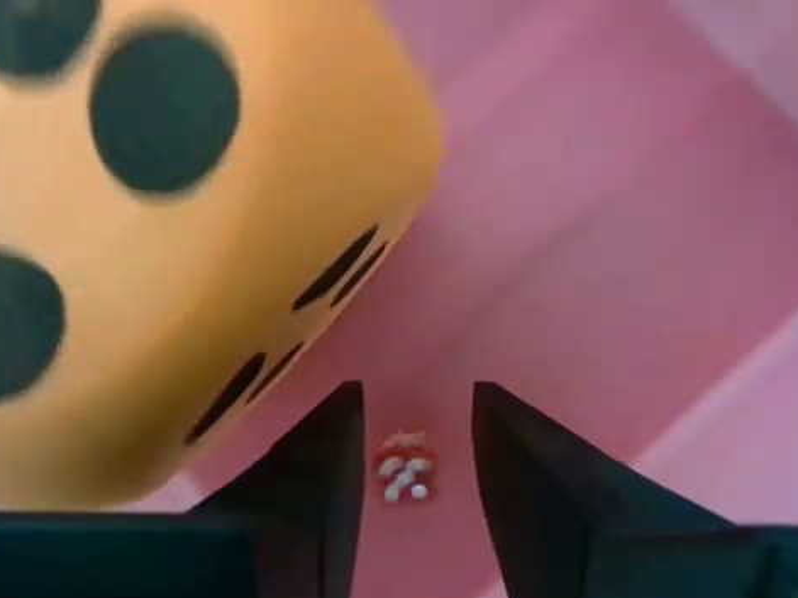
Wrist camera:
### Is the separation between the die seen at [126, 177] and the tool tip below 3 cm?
no

